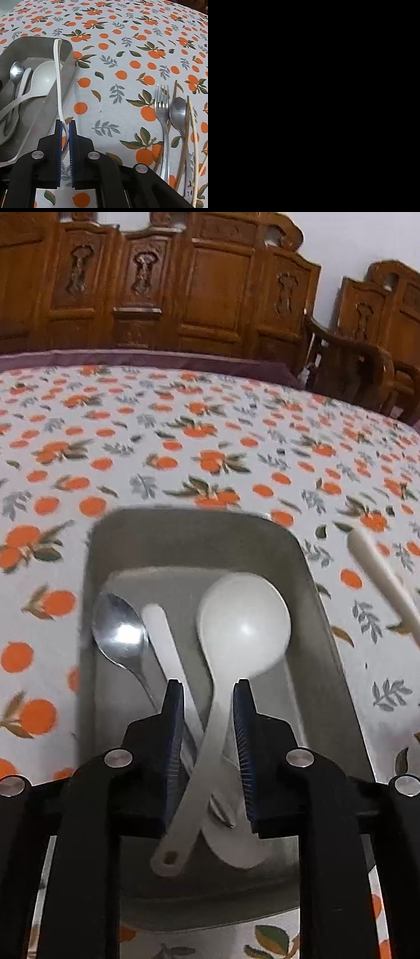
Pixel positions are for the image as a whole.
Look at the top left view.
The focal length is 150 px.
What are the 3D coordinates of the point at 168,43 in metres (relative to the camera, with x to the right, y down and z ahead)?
(0.164, -0.136, 0.329)

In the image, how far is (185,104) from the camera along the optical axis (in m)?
0.22

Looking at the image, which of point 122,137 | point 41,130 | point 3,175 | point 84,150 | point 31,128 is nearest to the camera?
point 3,175

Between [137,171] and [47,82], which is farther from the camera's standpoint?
[47,82]

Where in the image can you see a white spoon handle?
(58, 79)

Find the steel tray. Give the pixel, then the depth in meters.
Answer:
[41,113], 0.166 meters

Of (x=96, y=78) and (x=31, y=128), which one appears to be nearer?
(x=31, y=128)

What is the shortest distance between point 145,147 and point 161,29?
1.042 feet

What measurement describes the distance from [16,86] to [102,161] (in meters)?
0.23

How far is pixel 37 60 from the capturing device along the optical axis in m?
0.27

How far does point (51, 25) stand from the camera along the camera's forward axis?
0.34m

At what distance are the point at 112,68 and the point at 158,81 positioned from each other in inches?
3.51

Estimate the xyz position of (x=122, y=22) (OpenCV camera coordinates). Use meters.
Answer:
(0.059, -0.210, 0.363)

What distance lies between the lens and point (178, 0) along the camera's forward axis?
77.1 cm

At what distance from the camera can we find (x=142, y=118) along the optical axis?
0.23 meters

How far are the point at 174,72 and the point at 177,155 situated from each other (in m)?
0.16

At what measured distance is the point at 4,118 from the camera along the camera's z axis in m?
0.20

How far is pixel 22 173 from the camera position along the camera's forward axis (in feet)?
0.20

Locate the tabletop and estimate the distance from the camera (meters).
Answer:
(115, 31), 0.338 meters

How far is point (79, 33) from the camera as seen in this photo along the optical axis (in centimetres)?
32.9
